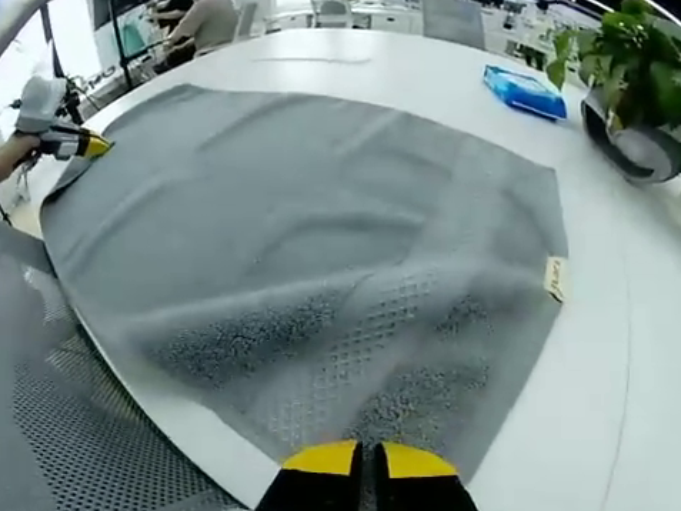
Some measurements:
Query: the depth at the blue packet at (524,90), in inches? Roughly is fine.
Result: 14in
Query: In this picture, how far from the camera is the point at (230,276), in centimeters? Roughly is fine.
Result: 17cm
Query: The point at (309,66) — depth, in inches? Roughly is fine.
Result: 19in
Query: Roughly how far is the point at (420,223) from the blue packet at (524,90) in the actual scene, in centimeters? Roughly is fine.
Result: 37cm
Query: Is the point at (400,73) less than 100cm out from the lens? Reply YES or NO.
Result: YES
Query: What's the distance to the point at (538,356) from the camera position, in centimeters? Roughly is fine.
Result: 13cm
